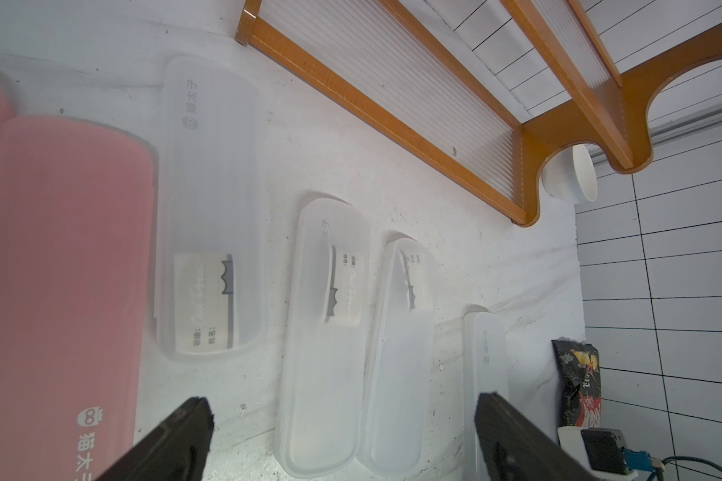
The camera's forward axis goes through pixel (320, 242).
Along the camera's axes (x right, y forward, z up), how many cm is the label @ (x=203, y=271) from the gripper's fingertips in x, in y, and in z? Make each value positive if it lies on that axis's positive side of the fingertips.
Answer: (-9.7, 11.4, 3.3)
